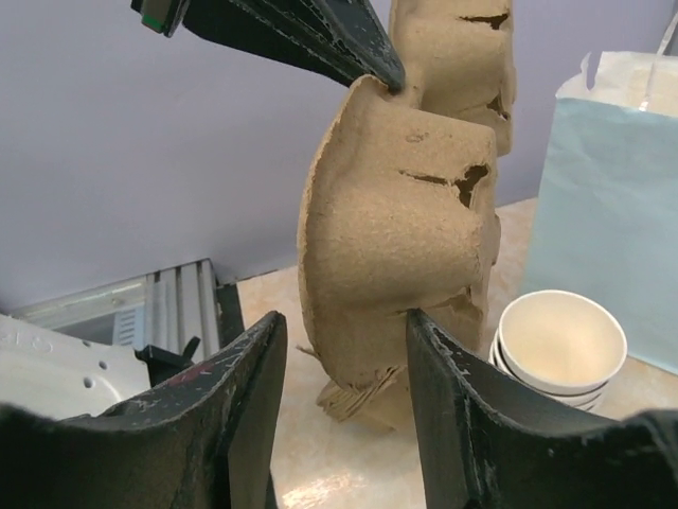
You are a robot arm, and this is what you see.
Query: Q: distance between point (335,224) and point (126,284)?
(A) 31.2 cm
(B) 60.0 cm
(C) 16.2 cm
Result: (B)
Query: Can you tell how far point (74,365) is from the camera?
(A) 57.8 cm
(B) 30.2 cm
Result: (B)
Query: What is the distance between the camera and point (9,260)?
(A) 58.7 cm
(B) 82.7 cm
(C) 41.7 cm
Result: (A)
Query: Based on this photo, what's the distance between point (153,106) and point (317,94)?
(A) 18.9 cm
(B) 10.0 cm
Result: (A)
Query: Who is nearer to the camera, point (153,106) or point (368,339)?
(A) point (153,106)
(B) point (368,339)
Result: (B)
